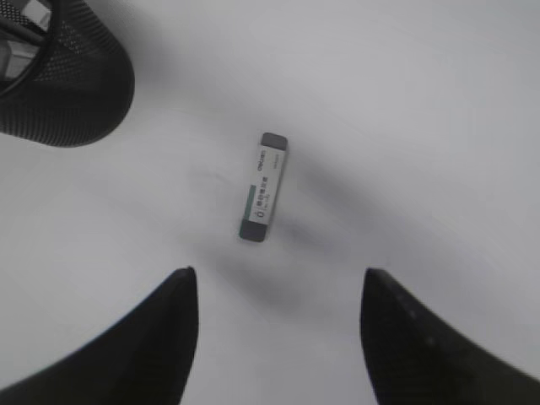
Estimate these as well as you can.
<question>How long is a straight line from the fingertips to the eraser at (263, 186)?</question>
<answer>12.4 cm away.</answer>
